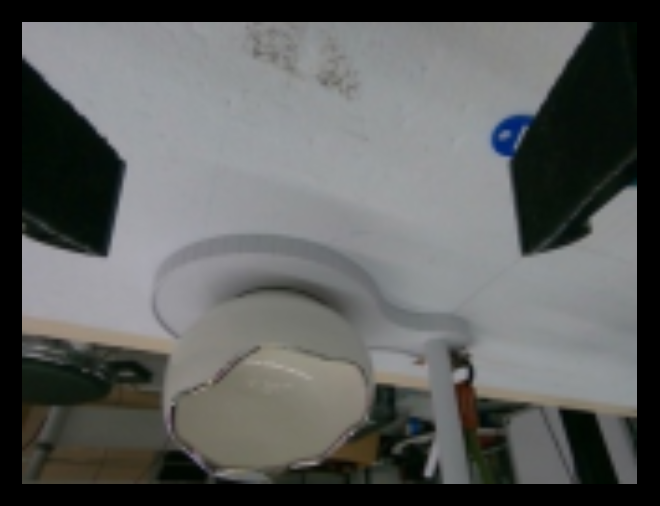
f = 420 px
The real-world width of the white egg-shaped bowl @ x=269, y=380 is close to 13 cm.
